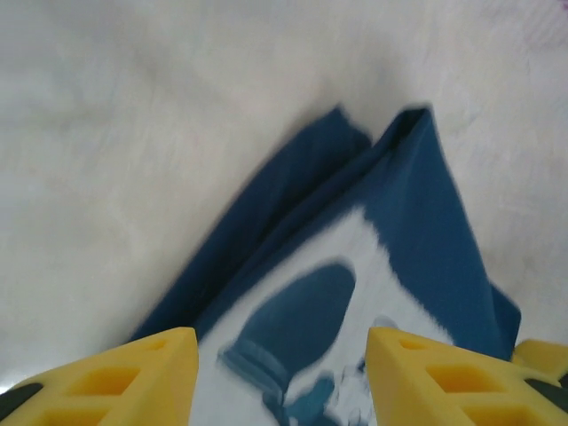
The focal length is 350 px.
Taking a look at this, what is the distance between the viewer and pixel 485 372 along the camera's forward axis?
66 millimetres

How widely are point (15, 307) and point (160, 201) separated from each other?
0.075 metres

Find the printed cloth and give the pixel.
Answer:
(426,222)

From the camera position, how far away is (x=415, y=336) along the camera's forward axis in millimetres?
81

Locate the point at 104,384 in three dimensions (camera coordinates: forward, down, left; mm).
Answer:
(71, 35, 36)

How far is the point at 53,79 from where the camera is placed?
5.39 inches

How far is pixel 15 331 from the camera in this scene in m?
0.149

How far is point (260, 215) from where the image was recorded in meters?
0.187

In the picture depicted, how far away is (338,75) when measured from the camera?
7.64 inches

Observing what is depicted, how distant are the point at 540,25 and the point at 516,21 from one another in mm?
31

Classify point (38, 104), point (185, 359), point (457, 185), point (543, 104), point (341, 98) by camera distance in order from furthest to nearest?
point (543, 104) > point (457, 185) > point (341, 98) > point (38, 104) > point (185, 359)

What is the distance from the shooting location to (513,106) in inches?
10.58

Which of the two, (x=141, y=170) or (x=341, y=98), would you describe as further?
(x=341, y=98)

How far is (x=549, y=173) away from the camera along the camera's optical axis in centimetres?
31.1

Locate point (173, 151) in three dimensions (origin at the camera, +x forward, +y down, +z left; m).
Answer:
(0.163, -0.029, 0.049)

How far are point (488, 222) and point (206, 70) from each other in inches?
9.90

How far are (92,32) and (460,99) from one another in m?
0.226

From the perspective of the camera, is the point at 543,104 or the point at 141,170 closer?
the point at 141,170
